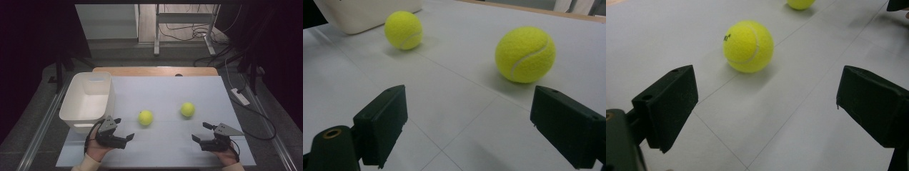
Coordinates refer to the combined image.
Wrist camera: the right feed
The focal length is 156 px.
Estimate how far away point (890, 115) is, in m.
0.063
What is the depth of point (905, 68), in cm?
25.3
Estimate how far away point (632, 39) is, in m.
0.243
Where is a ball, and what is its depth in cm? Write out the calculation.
Location: (748, 45)
Opposite edges: (736, 70), (759, 23)
Apparent size = sqrt((759 - 736)^2 + (70 - 23)^2) = 52 px
Actual size: about 6.4 cm
Depth = focal length * actual size / apparent size = 156 * 6.4 / 52 = 19.2 cm
